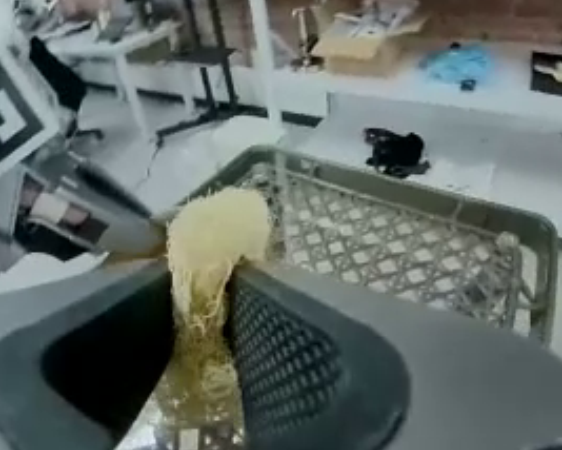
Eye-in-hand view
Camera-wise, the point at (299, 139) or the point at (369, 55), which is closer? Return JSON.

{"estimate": "point at (369, 55)"}

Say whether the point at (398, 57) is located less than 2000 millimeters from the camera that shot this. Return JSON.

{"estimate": true}

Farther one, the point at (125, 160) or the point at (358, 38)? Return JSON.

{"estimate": "point at (125, 160)"}

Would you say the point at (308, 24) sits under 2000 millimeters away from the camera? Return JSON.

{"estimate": true}

